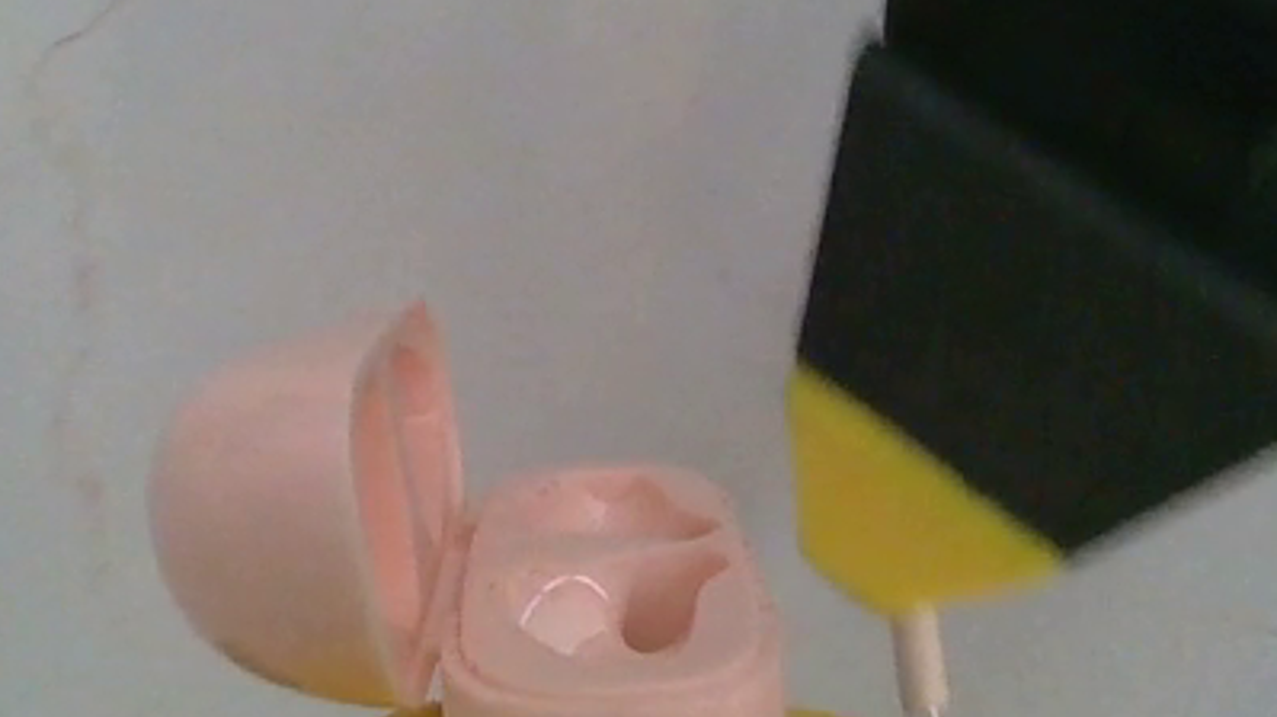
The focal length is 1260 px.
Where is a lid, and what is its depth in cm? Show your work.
Pixel: (308, 468)
Edges: (307, 340), (307, 689)
Size in pixels = 689 - 340 = 349 px
Real size ≈ 2.1 cm
Distance from the camera = focal length · real size / size in pixels = 1260 · 2.1 / 349 = 7.6 cm
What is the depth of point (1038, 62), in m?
0.128
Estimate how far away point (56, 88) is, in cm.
33.4
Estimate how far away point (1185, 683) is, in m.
0.248
